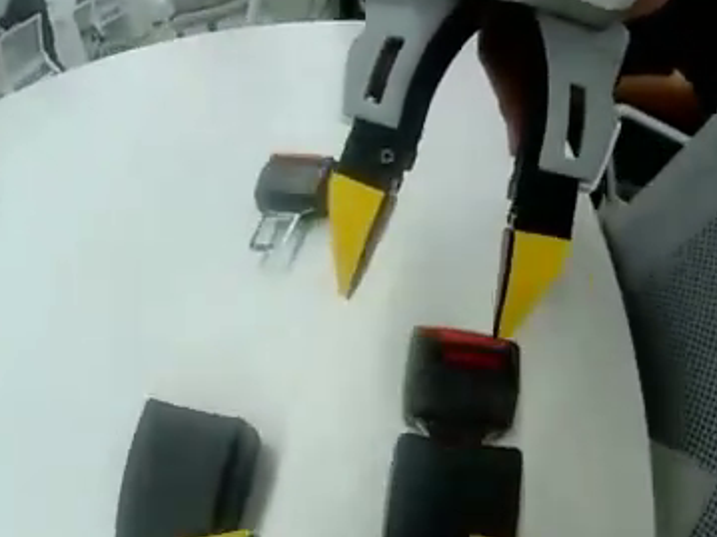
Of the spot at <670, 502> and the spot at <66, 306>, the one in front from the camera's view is the spot at <670, 502>.
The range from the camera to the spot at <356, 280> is seven inches.
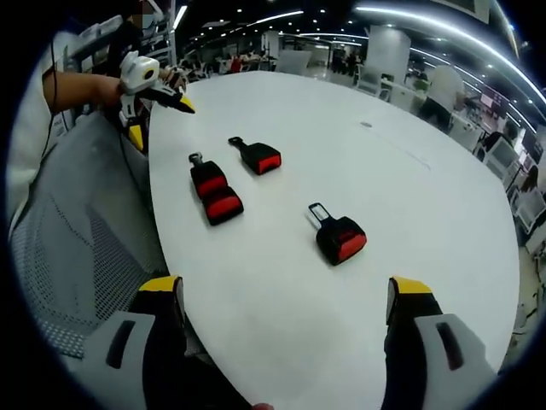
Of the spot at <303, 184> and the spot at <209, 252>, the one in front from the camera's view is the spot at <209, 252>.
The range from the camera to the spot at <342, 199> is eleven inches.
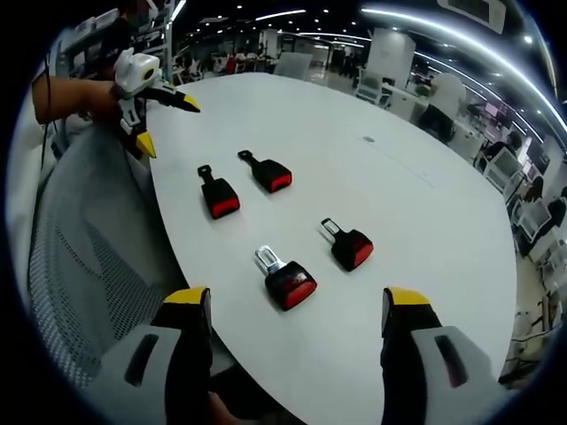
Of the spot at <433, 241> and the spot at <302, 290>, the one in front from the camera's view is the spot at <302, 290>.
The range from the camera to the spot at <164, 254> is nine inches.
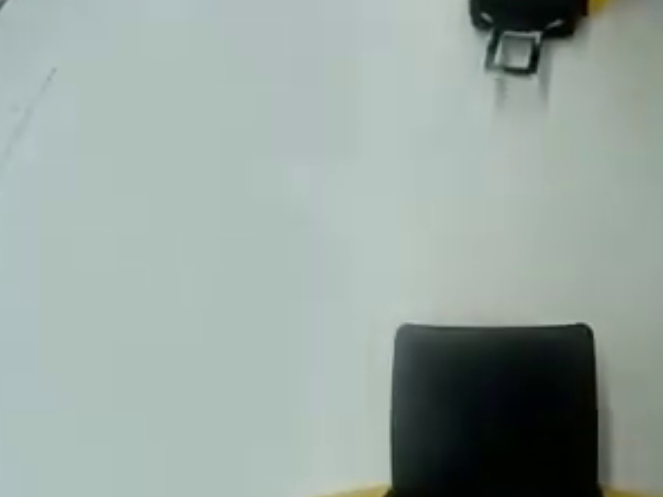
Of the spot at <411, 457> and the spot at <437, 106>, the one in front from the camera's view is the spot at <411, 457>.
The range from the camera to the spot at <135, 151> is nine inches.
